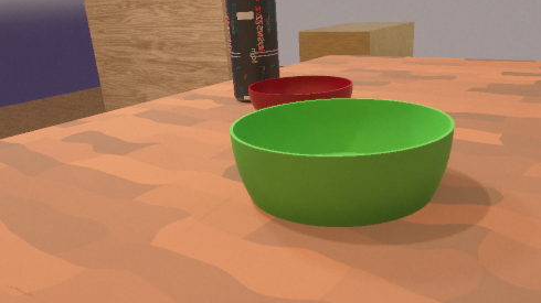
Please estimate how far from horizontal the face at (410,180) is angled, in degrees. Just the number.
81
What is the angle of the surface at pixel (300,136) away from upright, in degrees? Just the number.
13
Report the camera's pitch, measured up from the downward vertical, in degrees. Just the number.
72
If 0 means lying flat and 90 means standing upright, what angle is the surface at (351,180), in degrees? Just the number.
84
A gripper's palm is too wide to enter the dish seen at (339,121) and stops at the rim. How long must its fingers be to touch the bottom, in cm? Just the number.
3.7
